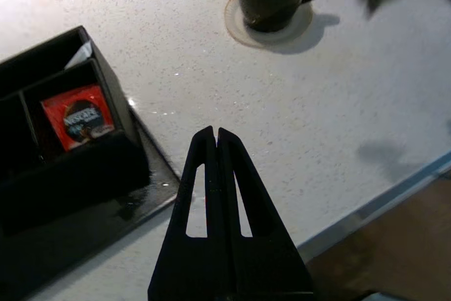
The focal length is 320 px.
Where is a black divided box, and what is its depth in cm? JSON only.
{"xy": [32, 181], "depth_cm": 30.4}
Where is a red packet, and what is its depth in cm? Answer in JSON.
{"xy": [76, 108], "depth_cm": 32.9}
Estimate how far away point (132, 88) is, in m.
0.414
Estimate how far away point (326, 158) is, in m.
0.340
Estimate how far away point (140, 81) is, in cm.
41.6
